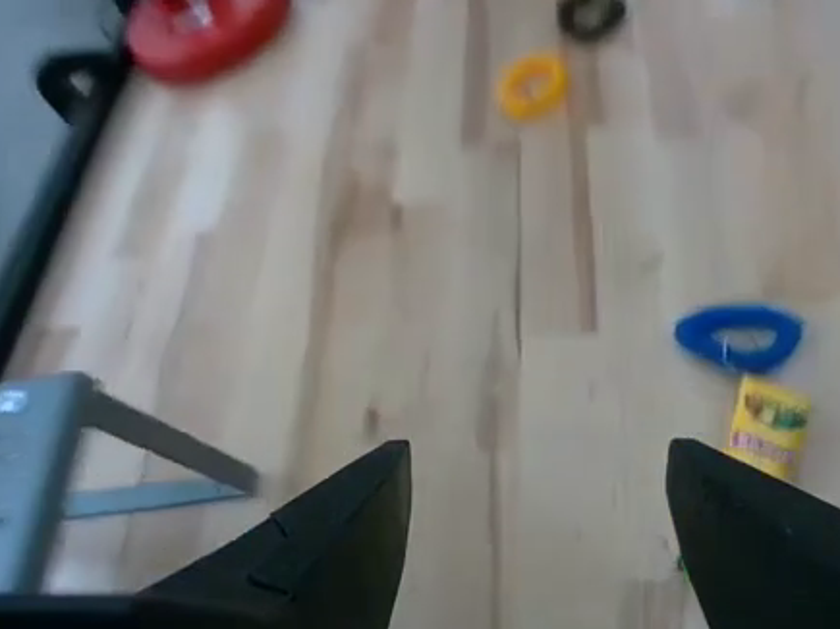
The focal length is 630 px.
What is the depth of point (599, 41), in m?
0.446
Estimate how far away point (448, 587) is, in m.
0.295
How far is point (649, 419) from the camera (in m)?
0.312
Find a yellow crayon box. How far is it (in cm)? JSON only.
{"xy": [773, 408], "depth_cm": 28.2}
